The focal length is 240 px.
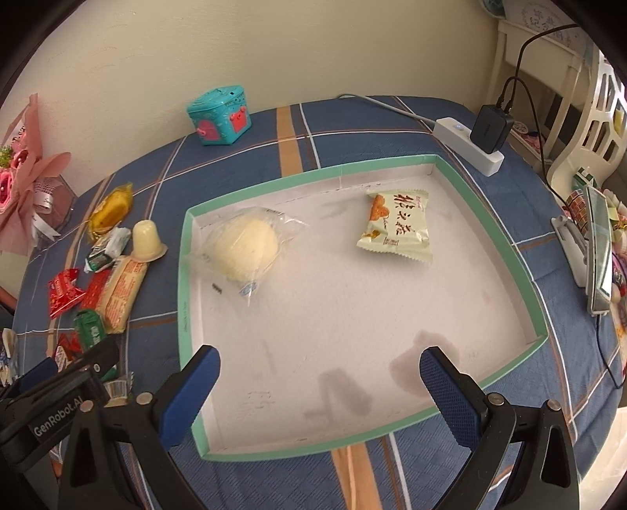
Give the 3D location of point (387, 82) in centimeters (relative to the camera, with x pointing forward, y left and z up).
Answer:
(36.1, -14.3, 39.6)

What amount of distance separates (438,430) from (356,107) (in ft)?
1.56

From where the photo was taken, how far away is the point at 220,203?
22.7 centimetres

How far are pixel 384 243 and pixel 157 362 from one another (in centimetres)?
23.4

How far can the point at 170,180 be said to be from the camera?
0.30 metres

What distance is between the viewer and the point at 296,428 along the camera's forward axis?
151mm

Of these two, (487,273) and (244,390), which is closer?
(244,390)

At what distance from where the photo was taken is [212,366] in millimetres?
94

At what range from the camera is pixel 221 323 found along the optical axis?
19.2 centimetres

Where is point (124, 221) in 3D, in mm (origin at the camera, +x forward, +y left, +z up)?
(273, 295, 84)

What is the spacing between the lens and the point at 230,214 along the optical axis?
242 millimetres

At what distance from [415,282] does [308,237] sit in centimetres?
10.6

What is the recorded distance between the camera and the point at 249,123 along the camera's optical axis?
342 millimetres

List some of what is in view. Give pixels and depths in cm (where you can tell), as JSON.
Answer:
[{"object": "pale green packet", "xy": [396, 226], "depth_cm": 19.9}, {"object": "clear-bagged bun", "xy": [245, 247]}]

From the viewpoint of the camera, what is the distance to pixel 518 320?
0.547 ft

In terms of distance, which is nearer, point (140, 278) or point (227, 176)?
point (140, 278)

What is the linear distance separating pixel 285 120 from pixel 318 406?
40.9cm

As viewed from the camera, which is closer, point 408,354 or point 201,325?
point 408,354
